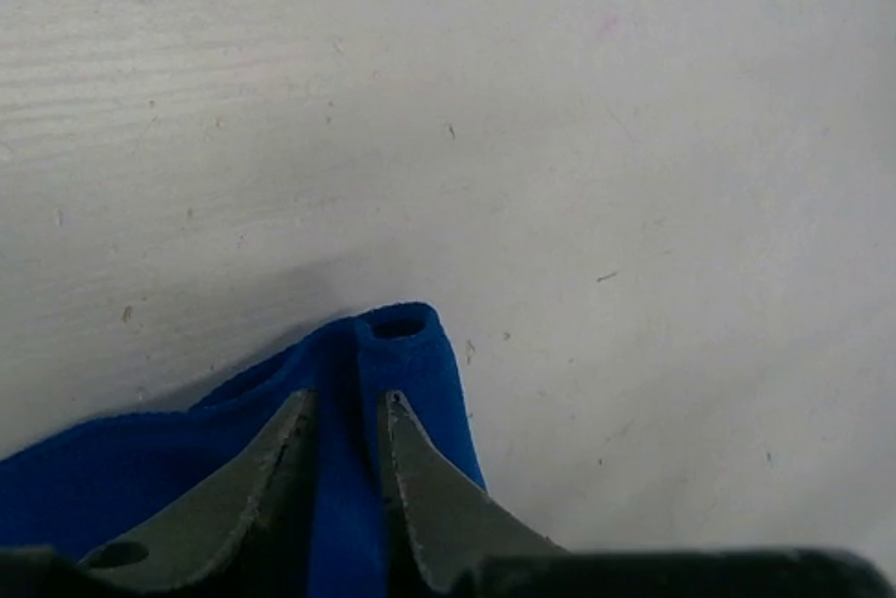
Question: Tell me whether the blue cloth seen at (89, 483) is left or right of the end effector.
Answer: Left

